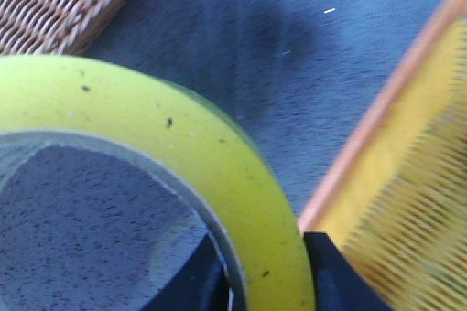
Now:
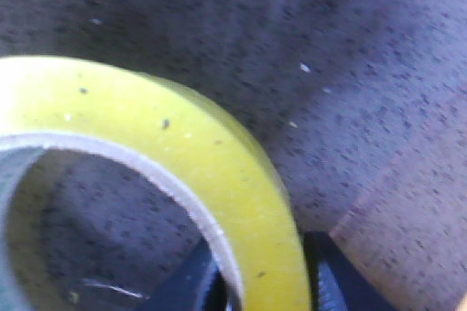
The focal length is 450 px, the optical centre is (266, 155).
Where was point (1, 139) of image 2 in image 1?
moved
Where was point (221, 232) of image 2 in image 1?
moved
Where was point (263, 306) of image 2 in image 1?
moved
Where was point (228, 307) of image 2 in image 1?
moved
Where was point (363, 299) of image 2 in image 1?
on the gripper
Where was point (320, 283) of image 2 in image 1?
on the gripper
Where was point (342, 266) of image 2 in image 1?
on the gripper
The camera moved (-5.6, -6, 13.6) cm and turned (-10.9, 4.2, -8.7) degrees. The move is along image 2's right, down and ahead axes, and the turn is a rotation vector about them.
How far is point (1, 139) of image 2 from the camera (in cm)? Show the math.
In image 1: it moved, so can't triangulate
Depth by eye: about 8.4 cm
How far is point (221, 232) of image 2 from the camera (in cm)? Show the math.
In image 1: it moved, so can't triangulate
Depth by eye: about 8.9 cm
